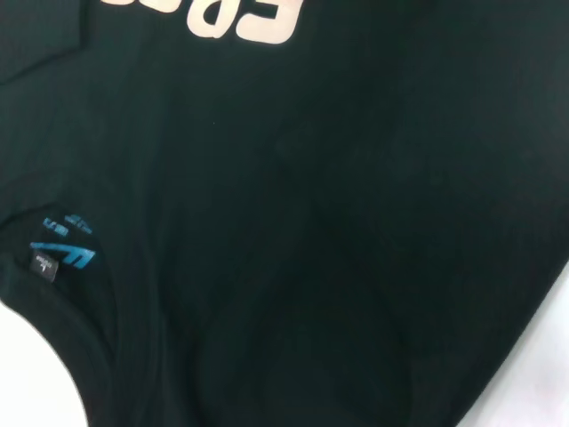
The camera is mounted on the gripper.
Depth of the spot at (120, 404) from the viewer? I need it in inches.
about 10 inches
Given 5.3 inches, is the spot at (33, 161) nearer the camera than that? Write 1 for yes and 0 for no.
0
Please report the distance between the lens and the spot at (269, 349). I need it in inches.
about 9 inches
